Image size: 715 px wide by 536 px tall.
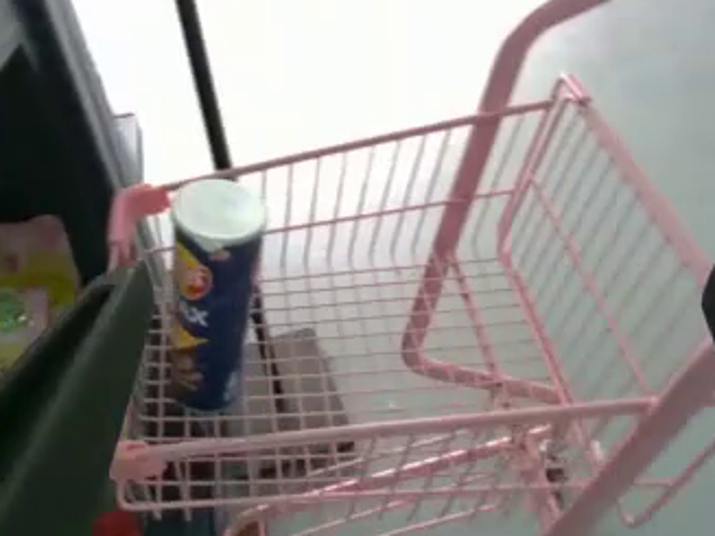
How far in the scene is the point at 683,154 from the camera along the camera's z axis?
2035mm

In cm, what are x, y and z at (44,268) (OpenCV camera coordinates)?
(-30.6, 0.1, 69.9)

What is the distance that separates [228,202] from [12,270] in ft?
0.973

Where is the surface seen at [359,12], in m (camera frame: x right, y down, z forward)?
(0.006, -0.910, 2.604)

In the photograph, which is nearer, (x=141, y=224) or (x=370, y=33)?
(x=141, y=224)

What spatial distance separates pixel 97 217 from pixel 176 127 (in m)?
1.443

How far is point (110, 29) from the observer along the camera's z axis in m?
2.414

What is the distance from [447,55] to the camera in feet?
7.994

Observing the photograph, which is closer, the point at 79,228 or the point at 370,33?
the point at 79,228

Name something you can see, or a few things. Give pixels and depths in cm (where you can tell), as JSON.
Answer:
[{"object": "cart", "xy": [547, 180]}, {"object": "blue can", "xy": [213, 294], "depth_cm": 53.2}]

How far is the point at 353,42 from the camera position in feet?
8.117

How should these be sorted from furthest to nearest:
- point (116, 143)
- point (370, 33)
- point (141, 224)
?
point (370, 33)
point (116, 143)
point (141, 224)

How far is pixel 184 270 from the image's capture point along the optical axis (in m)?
0.520

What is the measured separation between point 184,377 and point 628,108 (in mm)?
1961

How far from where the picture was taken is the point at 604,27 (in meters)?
2.549

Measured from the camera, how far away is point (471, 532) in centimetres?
115.8

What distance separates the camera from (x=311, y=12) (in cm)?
260.2

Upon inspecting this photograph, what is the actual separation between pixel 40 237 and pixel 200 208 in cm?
26.2
